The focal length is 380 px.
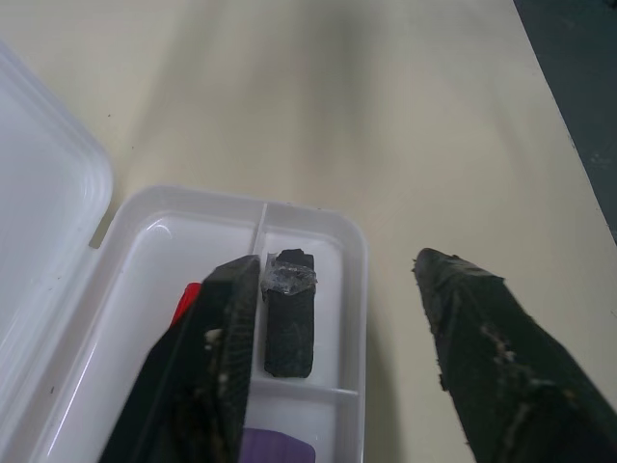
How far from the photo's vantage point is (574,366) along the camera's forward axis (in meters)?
0.06

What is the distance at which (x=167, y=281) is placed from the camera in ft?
0.48

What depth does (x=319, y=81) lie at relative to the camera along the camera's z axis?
22.3 cm

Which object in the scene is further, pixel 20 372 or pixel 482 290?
pixel 20 372

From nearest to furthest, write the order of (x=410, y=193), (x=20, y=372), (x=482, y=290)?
(x=482, y=290) < (x=20, y=372) < (x=410, y=193)

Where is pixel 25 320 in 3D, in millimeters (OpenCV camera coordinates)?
(-91, 28, 120)

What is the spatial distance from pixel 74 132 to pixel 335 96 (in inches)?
5.30

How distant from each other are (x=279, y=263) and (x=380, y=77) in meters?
0.15

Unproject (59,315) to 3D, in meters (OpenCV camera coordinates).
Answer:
(-0.083, 0.028, 0.125)

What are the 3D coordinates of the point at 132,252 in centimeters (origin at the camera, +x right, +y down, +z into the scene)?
(-7.1, 0.8, 15.2)

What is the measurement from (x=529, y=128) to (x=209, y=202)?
18.3 centimetres

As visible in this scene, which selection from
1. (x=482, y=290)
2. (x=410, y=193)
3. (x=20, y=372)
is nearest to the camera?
(x=482, y=290)

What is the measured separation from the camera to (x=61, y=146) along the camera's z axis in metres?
0.13

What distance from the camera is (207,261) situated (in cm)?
15.2

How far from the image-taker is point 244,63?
22.4cm

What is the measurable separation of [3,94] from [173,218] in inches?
2.71

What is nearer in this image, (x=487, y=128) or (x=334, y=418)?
(x=334, y=418)

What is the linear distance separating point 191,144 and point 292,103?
6.2 centimetres

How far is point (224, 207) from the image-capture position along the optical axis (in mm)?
156

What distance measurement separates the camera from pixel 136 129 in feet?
0.61

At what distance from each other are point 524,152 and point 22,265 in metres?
0.23

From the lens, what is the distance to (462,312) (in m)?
0.07

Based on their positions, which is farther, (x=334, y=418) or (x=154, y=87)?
(x=154, y=87)
